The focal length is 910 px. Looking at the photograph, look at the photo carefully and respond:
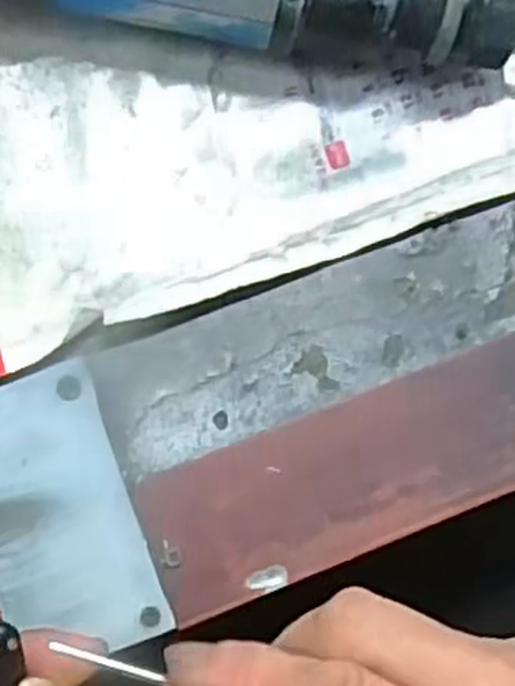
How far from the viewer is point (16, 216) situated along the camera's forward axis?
305mm

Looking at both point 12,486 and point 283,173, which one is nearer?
point 12,486

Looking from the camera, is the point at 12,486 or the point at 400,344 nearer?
the point at 12,486

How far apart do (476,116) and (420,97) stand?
0.066 feet

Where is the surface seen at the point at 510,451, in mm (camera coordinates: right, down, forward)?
(84, 37, 310)

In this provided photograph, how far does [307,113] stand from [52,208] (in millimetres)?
93

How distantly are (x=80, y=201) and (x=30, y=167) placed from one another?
0.068 feet

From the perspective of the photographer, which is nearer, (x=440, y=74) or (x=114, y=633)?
(x=114, y=633)

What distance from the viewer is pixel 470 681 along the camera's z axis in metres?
0.190

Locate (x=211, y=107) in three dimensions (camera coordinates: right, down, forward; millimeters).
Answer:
(-16, -79, 317)

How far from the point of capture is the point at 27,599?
0.278 m

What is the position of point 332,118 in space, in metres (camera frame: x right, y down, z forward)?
(0.025, -0.076, 0.323)

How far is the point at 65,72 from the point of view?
12.49 inches

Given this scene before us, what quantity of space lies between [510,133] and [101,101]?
140 mm

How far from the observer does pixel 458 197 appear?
321mm

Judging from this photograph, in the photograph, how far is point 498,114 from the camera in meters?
0.330

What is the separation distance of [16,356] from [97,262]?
0.137ft

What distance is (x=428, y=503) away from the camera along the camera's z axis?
30.4cm

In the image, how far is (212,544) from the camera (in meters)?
0.293

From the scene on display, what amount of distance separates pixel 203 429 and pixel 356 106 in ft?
0.403

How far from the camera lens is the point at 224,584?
29.1cm
